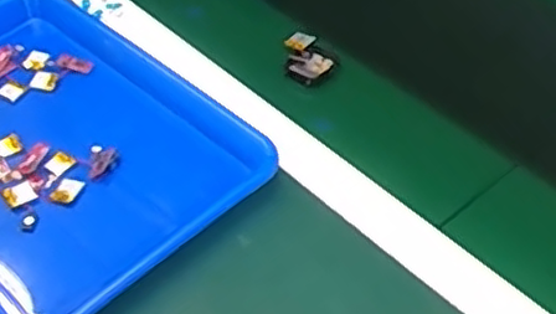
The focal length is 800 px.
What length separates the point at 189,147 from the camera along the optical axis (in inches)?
24.15

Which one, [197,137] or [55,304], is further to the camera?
[197,137]

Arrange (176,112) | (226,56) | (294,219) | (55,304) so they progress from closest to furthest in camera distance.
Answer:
(55,304) < (294,219) < (176,112) < (226,56)

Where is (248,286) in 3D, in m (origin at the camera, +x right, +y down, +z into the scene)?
(-0.020, 0.090, 0.550)

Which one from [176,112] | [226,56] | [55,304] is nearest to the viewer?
[55,304]

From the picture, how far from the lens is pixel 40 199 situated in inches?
23.06

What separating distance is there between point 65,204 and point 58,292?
0.08 meters

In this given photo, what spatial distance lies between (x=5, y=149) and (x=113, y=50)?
0.15 metres

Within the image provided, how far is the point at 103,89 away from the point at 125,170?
0.323 ft

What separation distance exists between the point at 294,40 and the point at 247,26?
0.05m

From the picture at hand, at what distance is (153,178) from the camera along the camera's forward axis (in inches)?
23.60

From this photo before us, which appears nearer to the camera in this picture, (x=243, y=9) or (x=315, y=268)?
(x=315, y=268)

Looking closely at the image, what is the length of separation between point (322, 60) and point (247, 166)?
5.94 inches

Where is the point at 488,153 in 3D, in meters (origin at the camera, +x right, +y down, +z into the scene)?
(0.162, -0.003, 0.625)

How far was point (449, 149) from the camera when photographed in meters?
0.63

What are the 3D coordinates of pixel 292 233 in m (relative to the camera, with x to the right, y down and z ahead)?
(0.010, 0.055, 0.574)

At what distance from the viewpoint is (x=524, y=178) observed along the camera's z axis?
1.992 feet

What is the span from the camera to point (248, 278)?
0.55 metres

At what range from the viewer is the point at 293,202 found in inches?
23.01

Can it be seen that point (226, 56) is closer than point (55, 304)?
No

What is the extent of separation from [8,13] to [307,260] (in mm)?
373

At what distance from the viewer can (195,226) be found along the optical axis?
21.34 inches

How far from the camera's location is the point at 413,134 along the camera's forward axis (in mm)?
644
